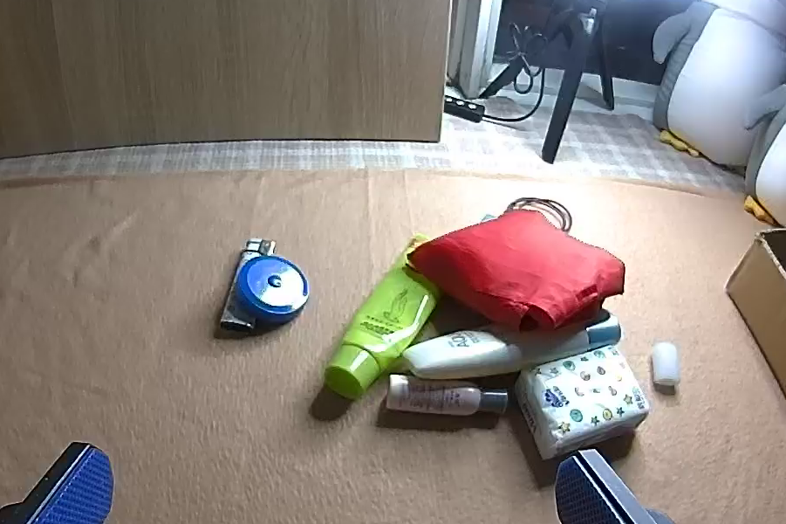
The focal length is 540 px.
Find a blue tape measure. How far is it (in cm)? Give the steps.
Position in the image: (271, 287)
Endpoints: (245, 262), (297, 314)
Span in pixels = √((297 - 245)² + (314 - 262)²) = 74 px
True span ≈ 5.0 cm
Distance from the camera = focal length × true span / span in pixels = 540 × 5.0 / 74 = 36.5 cm
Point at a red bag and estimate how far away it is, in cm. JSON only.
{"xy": [514, 267], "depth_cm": 32.5}
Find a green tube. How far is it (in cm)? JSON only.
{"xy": [402, 303], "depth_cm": 35.5}
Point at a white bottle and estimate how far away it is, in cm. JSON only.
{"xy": [407, 394], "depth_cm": 30.2}
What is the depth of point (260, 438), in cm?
30.2
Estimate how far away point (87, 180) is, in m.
0.47
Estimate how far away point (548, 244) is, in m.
0.34
